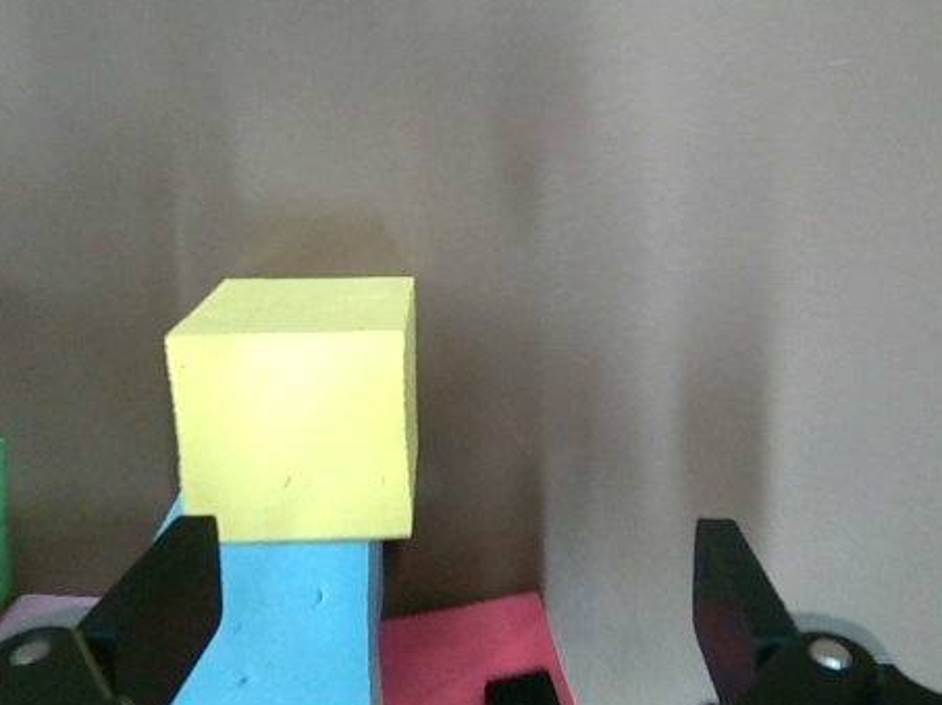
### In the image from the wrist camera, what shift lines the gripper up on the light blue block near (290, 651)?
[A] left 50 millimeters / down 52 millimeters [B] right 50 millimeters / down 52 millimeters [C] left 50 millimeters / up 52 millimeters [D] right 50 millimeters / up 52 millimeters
[A] left 50 millimeters / down 52 millimeters

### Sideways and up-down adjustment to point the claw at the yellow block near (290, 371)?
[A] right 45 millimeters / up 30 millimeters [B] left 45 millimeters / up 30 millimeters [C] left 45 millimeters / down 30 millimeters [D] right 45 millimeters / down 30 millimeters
[B] left 45 millimeters / up 30 millimeters

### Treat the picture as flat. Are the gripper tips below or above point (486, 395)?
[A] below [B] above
[A] below

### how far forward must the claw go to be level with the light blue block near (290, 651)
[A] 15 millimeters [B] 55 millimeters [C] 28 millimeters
[B] 55 millimeters

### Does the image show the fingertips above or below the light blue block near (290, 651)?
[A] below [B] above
[B] above

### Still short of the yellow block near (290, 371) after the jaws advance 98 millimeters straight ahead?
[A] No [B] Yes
[A] No

